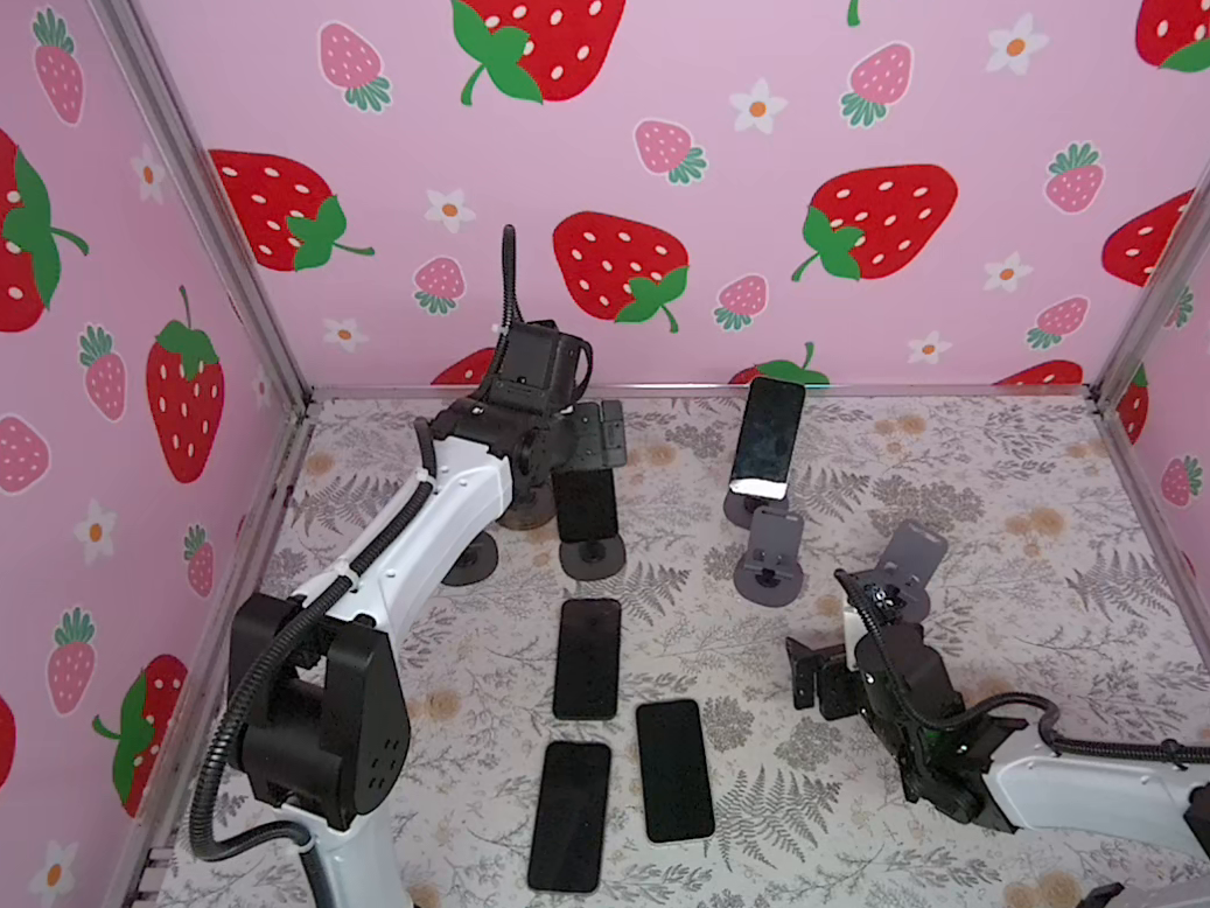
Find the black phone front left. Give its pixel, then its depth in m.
(588, 638), 0.966 m
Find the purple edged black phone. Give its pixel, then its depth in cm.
(573, 812), 86.3 cm
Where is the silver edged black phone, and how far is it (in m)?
(671, 759), 0.882 m
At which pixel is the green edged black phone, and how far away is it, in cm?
(764, 459), 103.7 cm
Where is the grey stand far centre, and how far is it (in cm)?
(743, 507), 110.6 cm
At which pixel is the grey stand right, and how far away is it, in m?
(915, 552), 0.951 m
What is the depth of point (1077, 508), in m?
1.107
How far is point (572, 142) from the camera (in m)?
0.964
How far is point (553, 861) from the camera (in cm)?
83.7
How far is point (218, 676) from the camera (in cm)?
98.3
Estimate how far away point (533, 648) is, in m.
0.980
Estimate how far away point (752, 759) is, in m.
0.897
